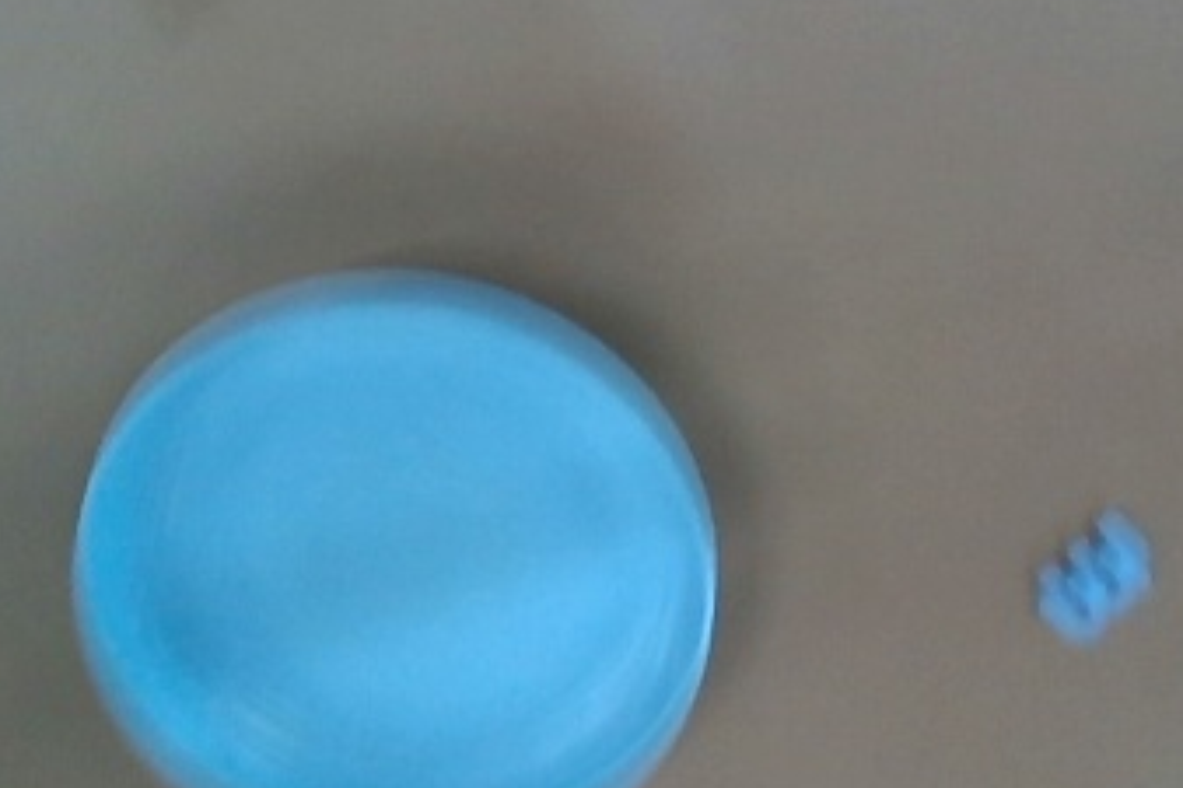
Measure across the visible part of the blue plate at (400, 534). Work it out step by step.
True size ≈ 19.6 cm
Edges: (75, 574), (712, 574)
Size in the image = 712 − 75 = 637 px
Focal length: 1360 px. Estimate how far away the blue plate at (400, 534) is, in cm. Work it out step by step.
Depth = focal length × true size ÷ size in the image = 1360 × 19.6 ÷ 637 = 41.8 cm
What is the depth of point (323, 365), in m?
0.42
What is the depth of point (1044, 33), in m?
0.41
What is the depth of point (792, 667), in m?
0.47
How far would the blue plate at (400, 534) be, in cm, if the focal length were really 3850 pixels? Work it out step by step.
Depth = focal length × true size ÷ size in the image = 3850 × 19.6 ÷ 637 = 118.5 cm
